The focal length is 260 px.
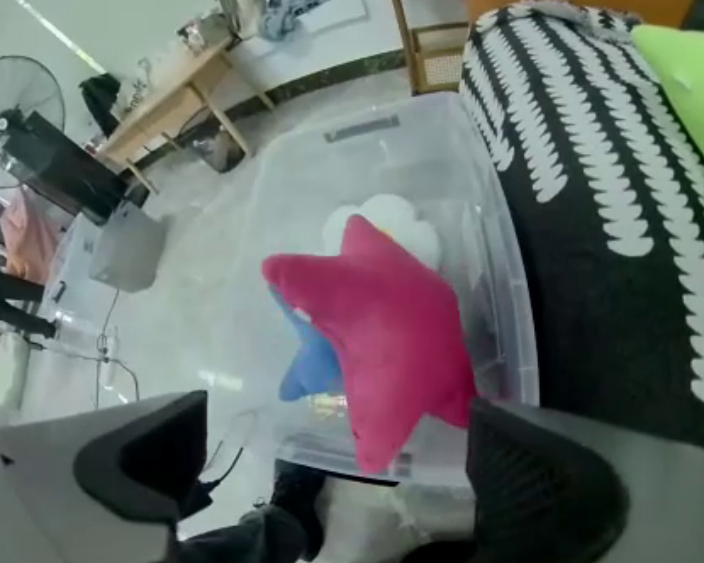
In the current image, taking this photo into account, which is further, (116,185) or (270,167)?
(116,185)

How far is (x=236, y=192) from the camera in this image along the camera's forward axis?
1.03 metres

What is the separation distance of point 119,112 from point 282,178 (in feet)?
5.30

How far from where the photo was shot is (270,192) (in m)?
0.54

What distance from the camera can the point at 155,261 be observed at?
1.03m

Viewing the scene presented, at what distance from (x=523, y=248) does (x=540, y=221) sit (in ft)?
0.13

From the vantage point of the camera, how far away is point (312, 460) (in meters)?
0.28

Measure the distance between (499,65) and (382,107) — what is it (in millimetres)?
246

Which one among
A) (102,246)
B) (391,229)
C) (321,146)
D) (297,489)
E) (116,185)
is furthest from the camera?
(116,185)

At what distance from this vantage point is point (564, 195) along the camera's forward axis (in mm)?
227

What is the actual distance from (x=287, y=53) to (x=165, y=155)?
128.4cm

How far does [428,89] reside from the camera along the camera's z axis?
2.715 feet

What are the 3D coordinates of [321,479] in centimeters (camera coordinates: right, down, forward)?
(-6.5, 46.3, 51.4)

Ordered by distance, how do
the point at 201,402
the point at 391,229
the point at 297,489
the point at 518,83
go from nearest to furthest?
the point at 201,402 < the point at 518,83 < the point at 297,489 < the point at 391,229

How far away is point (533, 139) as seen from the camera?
0.879ft

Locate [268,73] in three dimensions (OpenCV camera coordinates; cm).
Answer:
(-41.6, -108.0, 106.4)

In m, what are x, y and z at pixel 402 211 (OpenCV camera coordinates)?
(0.134, -0.183, 0.650)

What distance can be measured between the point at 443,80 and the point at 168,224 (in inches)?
56.39

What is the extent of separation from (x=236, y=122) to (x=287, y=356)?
4.901ft

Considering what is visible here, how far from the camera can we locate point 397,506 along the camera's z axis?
1.493 ft

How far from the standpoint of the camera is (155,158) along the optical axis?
159.3 cm

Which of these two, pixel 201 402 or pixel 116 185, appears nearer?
pixel 201 402

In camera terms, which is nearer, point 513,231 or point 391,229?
point 513,231
